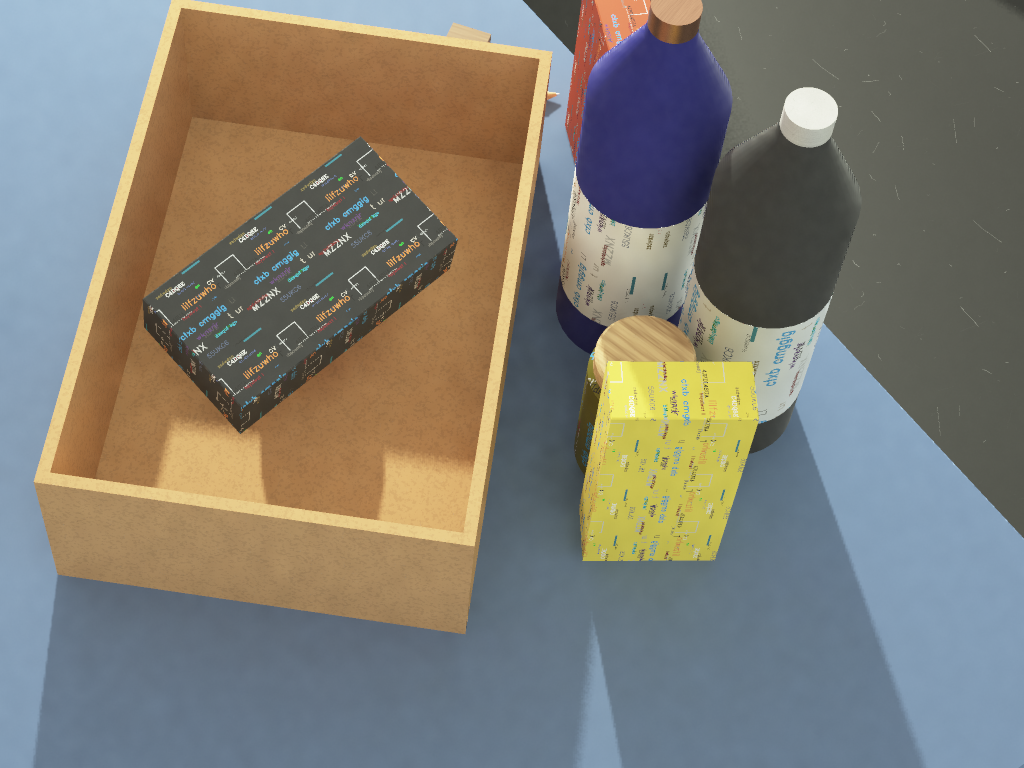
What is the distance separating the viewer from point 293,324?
4.327 ft

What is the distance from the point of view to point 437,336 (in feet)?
4.795

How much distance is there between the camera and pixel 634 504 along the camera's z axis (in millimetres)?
1318

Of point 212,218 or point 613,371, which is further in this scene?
point 212,218

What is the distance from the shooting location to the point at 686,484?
4.260ft

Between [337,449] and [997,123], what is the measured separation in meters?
1.552

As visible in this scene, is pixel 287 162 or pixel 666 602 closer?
pixel 666 602

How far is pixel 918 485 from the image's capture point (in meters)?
1.427

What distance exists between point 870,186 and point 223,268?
1.484 m

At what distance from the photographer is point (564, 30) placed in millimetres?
2763

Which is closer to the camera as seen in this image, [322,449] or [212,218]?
[322,449]

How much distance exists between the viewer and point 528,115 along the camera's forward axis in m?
1.496

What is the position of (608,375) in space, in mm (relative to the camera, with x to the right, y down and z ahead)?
(56, -5, 1245)

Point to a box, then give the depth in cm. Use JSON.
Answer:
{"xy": [299, 283], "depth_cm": 132.9}

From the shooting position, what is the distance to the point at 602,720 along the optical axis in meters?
1.324

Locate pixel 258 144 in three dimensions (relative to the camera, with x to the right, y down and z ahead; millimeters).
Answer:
(-182, -172, 1538)

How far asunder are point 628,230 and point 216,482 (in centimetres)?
31.4

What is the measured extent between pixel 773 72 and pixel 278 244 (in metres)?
1.523
